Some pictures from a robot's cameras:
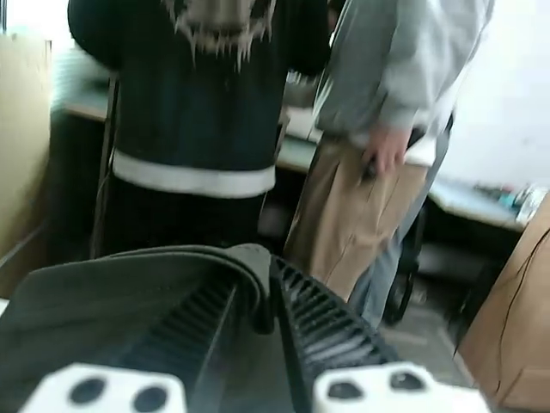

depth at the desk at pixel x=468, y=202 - 1912mm.
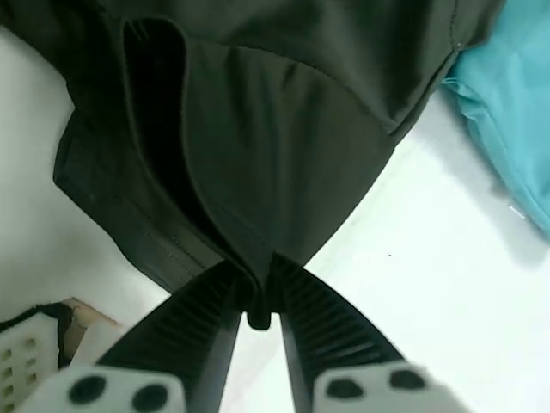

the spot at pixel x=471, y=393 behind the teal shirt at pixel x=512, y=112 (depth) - 62mm.
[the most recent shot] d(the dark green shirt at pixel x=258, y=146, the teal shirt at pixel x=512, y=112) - 127mm.
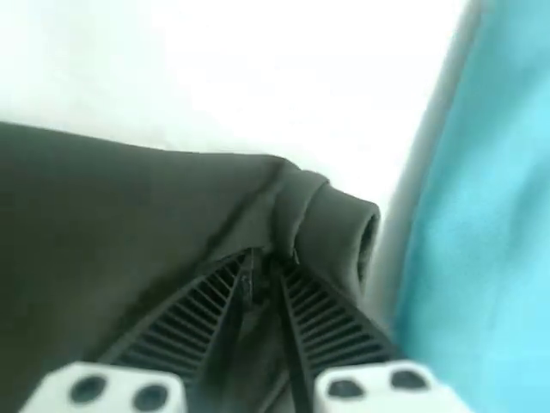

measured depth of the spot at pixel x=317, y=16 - 122mm.
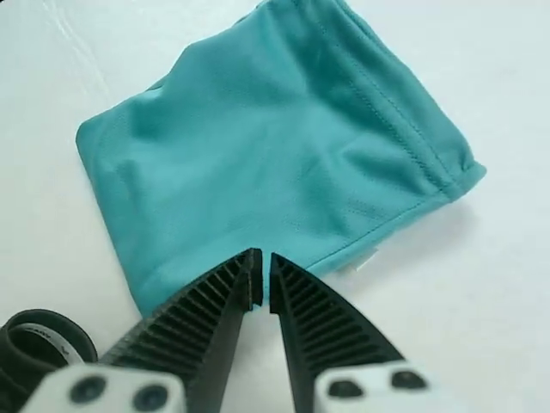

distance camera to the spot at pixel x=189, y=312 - 99mm.
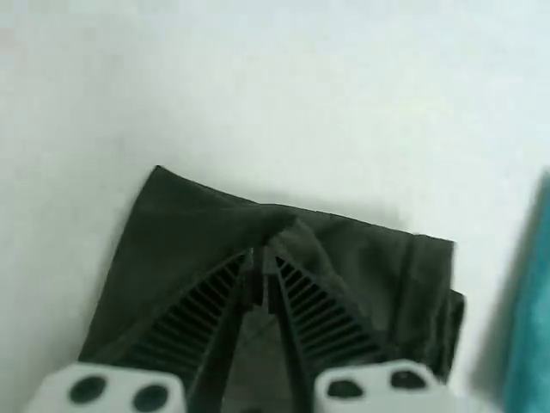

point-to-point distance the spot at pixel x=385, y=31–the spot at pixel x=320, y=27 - 38mm.
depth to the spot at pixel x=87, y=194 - 211mm.
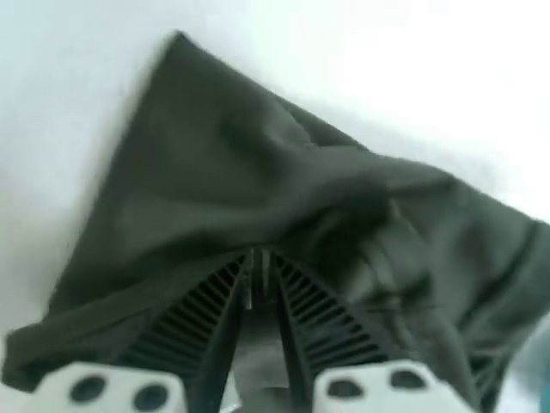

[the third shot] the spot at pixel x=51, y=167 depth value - 117mm.
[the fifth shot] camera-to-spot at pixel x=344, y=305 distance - 101mm.
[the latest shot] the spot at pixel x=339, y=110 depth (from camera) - 151mm.
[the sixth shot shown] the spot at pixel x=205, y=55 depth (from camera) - 146mm.
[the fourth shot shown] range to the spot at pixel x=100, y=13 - 261mm.
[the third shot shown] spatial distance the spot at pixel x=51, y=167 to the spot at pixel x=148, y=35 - 50mm.
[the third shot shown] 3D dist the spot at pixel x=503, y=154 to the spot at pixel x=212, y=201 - 87mm.
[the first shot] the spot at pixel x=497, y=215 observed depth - 1840mm.
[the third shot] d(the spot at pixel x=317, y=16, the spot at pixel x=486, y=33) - 50mm.
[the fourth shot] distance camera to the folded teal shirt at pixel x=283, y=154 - 182mm.
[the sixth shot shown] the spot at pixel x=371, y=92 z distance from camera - 150mm.
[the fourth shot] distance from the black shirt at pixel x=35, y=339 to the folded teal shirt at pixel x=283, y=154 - 137mm.
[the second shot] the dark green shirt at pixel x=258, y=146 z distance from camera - 187mm.
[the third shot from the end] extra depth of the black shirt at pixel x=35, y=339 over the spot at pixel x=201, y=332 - 76mm.
